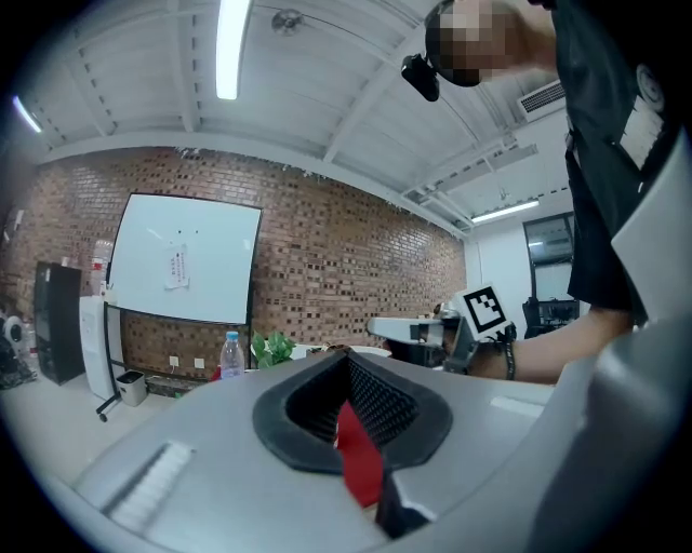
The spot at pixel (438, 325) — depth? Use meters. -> Its depth is about 0.201 meters.
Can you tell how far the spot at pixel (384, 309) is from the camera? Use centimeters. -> Maybe 204.0 centimeters.
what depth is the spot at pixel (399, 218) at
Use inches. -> I'd estimate 93.2 inches.
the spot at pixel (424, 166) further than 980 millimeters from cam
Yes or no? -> Yes
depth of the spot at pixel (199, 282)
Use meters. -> 0.915 meters, roughly.
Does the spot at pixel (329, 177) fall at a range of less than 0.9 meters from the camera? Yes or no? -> No
